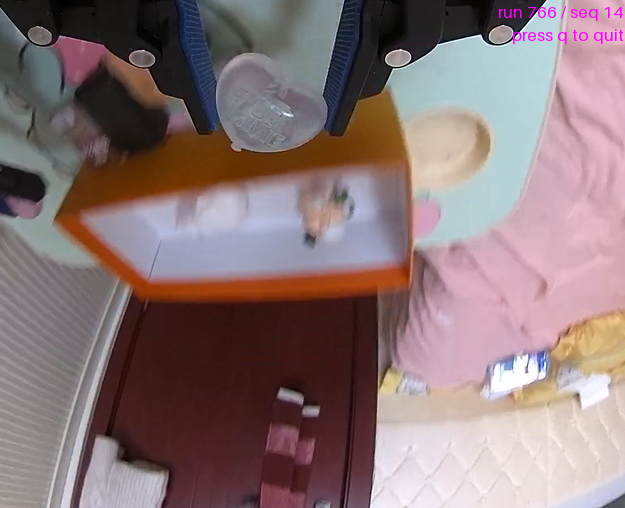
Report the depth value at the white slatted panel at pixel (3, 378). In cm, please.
53.0 cm
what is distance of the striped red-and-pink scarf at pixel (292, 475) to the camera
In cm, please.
70.0 cm
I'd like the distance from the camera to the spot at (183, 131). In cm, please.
20.8 cm
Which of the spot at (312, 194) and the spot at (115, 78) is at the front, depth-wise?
The spot at (115, 78)
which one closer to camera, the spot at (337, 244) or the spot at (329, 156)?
The spot at (329, 156)
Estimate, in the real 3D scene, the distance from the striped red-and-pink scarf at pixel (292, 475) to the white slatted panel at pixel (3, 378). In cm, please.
70.4 cm
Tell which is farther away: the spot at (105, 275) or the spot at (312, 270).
The spot at (105, 275)
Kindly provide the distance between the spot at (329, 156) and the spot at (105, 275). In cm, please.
103.6 cm
